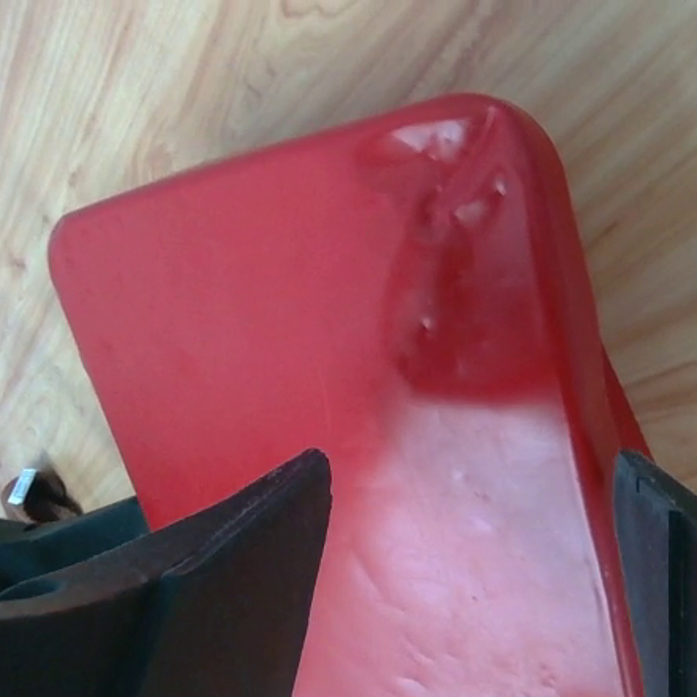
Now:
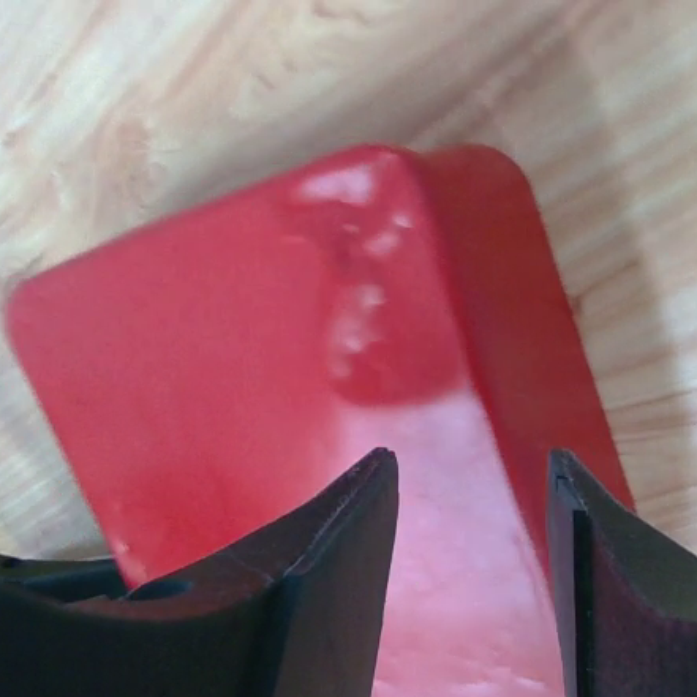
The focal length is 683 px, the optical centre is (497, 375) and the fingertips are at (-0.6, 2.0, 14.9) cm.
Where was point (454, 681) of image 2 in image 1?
[491, 694]
